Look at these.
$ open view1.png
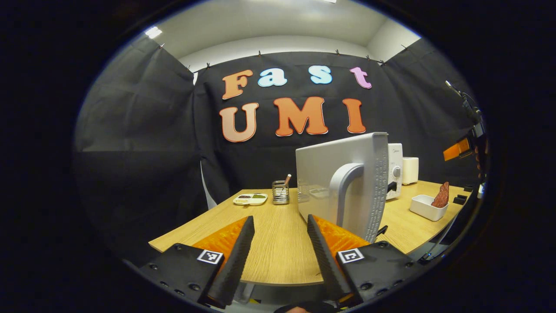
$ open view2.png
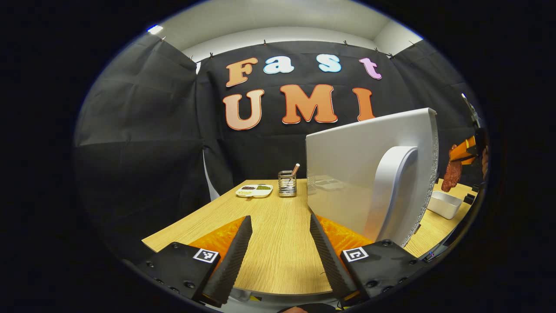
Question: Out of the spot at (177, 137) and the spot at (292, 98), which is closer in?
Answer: Looks like the spot at (177, 137).

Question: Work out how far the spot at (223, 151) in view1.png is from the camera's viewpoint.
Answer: Maybe 988 millimeters.

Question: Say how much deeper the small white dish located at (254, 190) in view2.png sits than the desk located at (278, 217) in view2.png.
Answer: The small white dish located at (254, 190) in view2.png sits 249 millimeters further back.

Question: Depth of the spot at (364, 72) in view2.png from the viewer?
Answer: It's roughly 740 millimeters from the lens.

